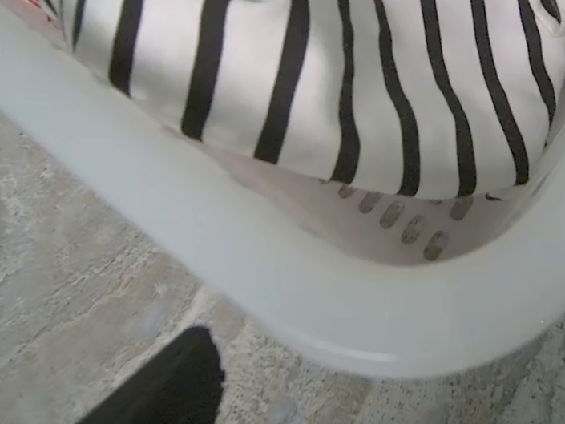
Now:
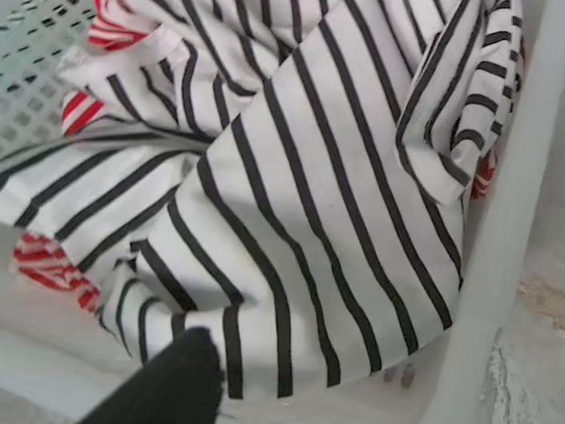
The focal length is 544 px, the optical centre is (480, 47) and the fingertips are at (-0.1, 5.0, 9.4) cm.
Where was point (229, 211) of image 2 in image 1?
out of view
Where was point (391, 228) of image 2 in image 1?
[470, 30]
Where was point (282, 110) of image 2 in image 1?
out of view
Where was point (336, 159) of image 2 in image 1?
out of view
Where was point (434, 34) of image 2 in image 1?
out of view
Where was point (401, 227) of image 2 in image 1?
[484, 36]
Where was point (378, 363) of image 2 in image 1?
[414, 180]
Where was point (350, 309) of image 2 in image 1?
[391, 94]
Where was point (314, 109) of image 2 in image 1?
out of view
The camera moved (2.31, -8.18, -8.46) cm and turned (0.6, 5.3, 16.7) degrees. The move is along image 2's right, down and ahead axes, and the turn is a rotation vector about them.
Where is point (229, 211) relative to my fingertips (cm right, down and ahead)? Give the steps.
In image 1: out of view, so can't triangulate
Depth by eye ≈ 22.4 cm
Right of the camera ≈ -10.4 cm
Down from the camera ≈ 6.3 cm
From the fingertips = (right, down, depth) − fingertips = (-10.4, 6.3, 22.4) − (-0.1, 5.0, 9.4) = (-10.3, 1.3, 13.0) cm
If I closed now, would that point be between the fingertips? no
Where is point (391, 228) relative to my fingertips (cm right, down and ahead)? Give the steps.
In image 1: (470, 30)
Lens distortion: small
Corrected for the turn = (470, 30) rotated by (-0.6, -5.3, -16.7) degrees = (416, 46)
Disparity in y = 46 − 228 = -182 px
Pixels from centre = 46 − 47 = -1 px
Depth = (focal length × move down − pixels from centre × move ahead) / disparity = (544 × (-8.18) − (-1) × (-8.46)) / (-182) = (-4449.92 − 8.46) / (-182) = -4458.38 / (-182) = 24.5 cm
Right of the camera ≈ -4.0 cm
Down from the camera ≈ 7.6 cm
From the fingertips = (right, down, depth) − fingertips = (-4.0, 7.6, 24.5) − (-0.1, 5.0, 9.4) = (-3.9, 2.6, 15.1) cm
If I closed now, would that point be between the fingertips? no
